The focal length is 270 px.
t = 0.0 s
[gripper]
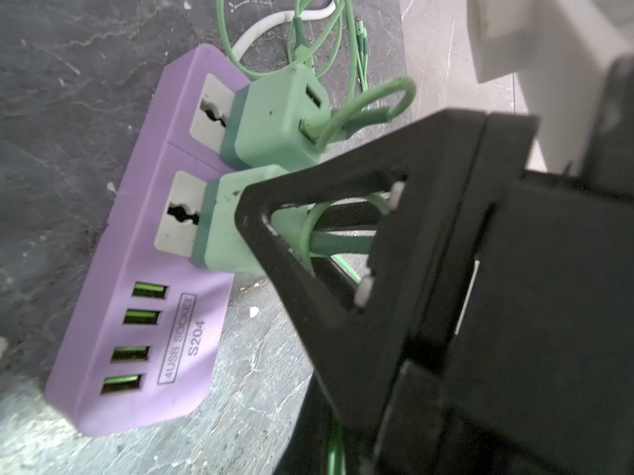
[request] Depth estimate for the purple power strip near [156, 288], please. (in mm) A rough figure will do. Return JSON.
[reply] {"result_mm": 116}
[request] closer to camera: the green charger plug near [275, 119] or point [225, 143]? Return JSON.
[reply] {"result": "green charger plug near [275, 119]"}
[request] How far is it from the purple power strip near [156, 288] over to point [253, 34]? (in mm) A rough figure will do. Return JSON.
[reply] {"result_mm": 174}
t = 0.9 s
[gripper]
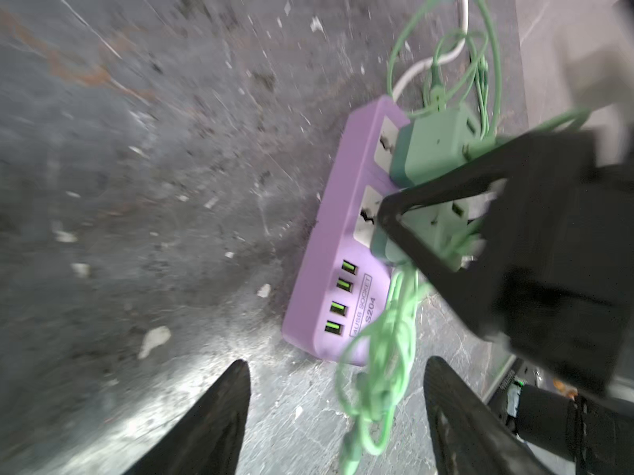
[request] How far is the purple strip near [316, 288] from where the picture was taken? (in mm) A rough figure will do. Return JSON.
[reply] {"result_mm": 149}
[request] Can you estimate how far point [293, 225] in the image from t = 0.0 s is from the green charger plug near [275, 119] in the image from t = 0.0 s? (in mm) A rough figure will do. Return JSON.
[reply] {"result_mm": 48}
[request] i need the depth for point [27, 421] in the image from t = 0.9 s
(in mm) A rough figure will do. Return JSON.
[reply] {"result_mm": 103}
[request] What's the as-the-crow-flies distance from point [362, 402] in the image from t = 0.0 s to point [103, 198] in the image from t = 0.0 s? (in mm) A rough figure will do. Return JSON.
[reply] {"result_mm": 135}
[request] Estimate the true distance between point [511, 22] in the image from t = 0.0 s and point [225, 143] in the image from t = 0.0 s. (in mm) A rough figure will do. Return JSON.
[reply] {"result_mm": 123}
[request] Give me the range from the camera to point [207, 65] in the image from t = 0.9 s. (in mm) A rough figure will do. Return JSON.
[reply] {"result_mm": 137}
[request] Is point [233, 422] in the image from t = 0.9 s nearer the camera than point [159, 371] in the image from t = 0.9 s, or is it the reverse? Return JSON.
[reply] {"result": "point [233, 422] in the image from t = 0.9 s"}
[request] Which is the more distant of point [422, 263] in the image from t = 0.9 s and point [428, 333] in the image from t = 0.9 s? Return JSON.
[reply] {"result": "point [428, 333] in the image from t = 0.9 s"}
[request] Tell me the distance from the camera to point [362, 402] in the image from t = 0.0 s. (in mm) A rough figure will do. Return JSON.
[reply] {"result_mm": 52}
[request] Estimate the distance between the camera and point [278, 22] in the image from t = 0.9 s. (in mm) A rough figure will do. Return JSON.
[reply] {"result_mm": 161}
